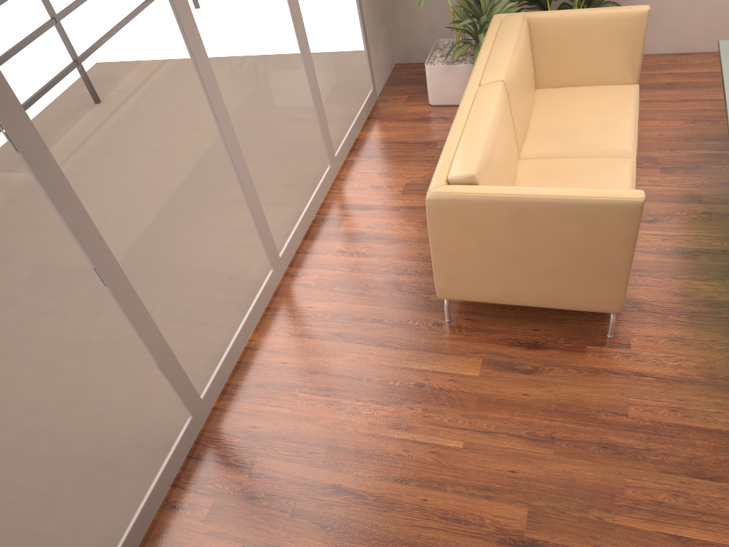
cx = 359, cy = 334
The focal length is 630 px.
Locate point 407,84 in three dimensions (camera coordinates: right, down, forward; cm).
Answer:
(38, -200, 502)

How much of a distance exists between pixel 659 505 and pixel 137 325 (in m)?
2.15

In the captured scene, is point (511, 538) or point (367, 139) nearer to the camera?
point (511, 538)

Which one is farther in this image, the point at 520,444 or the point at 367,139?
the point at 367,139

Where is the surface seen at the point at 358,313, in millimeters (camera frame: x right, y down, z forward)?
(-8, -116, 3393)

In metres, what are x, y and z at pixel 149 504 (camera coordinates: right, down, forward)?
(-0.91, 0.73, 2.71)

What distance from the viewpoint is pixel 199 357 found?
297cm

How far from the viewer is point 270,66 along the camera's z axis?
331 centimetres

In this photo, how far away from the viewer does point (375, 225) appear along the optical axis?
12.7ft

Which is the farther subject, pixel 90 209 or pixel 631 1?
pixel 631 1

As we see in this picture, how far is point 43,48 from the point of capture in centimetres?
197

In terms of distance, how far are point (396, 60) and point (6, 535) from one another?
462cm

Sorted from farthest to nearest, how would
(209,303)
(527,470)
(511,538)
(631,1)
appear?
1. (631,1)
2. (209,303)
3. (527,470)
4. (511,538)

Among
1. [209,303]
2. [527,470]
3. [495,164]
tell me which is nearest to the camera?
[527,470]

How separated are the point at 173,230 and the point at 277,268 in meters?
0.98

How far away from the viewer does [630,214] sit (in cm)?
245

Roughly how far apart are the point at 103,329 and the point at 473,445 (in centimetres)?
158

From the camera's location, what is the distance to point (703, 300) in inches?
119

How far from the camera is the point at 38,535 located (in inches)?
84.9

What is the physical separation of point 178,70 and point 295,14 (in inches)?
47.3

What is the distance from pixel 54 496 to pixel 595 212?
2280 mm

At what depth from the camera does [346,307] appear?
11.3 ft

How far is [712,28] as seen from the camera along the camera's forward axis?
441cm
